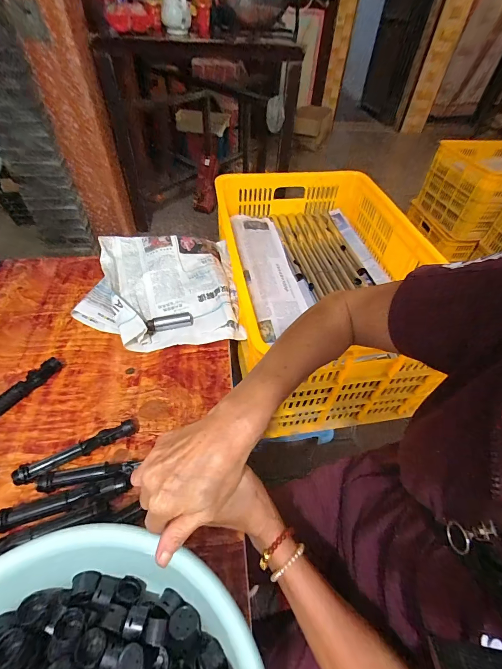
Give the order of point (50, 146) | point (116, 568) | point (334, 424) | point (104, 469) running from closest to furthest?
point (116, 568)
point (104, 469)
point (334, 424)
point (50, 146)

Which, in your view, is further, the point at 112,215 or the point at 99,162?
the point at 112,215

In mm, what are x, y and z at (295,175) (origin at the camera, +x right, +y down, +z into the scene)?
(122, -440, 871)

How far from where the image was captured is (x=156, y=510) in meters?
0.247

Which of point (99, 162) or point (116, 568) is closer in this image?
point (116, 568)

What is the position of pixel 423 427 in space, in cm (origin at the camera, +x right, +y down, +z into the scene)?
(15.3, 8.2, 27.9)

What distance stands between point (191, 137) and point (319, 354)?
2.420 meters

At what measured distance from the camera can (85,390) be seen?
1.603 feet

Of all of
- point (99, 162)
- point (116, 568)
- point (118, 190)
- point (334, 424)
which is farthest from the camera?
point (118, 190)

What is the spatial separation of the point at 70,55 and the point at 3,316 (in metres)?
1.312

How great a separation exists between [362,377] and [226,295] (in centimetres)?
29.6

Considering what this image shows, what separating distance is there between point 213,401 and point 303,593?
26.0 centimetres

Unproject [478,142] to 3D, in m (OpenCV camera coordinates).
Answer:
(1.210, -1.021, 1.675)

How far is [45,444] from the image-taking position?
430mm

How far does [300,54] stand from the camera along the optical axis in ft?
5.108

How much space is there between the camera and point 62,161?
4.731 feet

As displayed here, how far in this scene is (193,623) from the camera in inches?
11.45

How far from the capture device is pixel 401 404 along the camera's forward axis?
696 mm

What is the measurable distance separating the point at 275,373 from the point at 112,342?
36.4 cm

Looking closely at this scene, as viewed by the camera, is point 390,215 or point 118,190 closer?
point 390,215

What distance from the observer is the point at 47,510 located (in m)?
0.366

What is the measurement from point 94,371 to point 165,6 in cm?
189.9

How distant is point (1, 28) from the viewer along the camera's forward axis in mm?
1150
